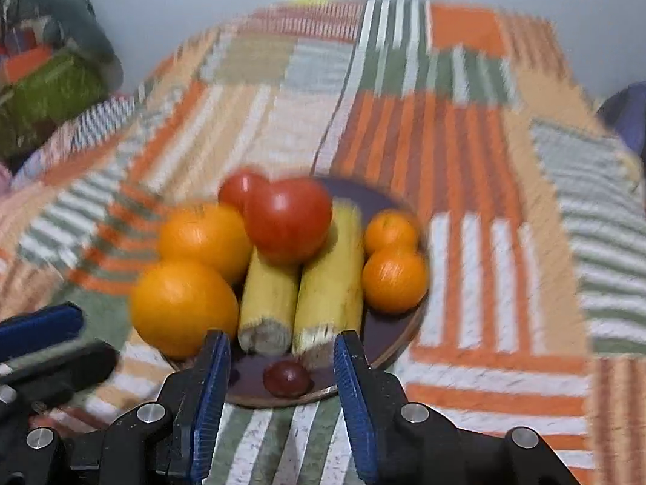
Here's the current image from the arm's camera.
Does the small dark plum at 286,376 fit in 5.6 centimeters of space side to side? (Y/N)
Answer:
Y
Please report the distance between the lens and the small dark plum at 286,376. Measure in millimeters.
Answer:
Close to 183 millimeters.
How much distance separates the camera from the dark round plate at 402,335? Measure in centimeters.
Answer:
About 19.1 centimeters.
